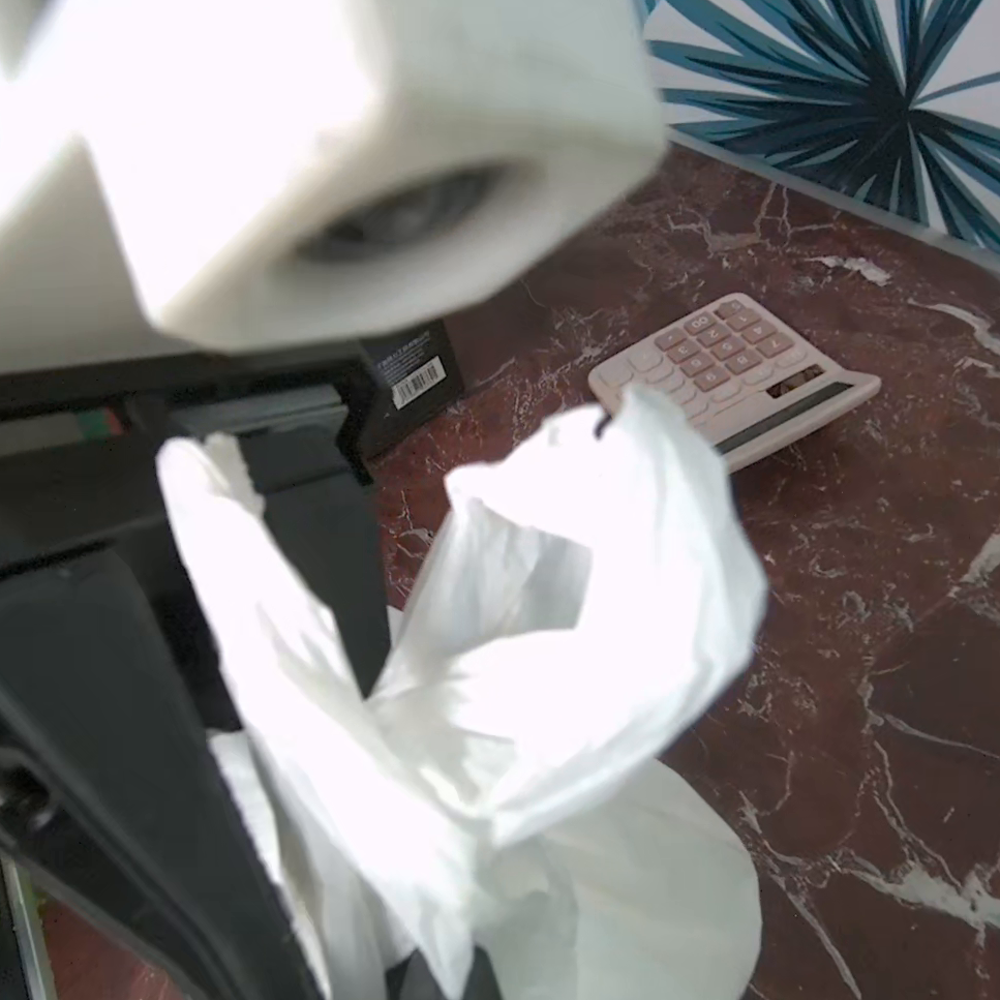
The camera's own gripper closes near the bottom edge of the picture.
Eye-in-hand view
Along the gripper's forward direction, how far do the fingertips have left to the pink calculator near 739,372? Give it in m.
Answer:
0.385 m.
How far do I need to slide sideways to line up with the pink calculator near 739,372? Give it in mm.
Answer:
Right: 180 mm.
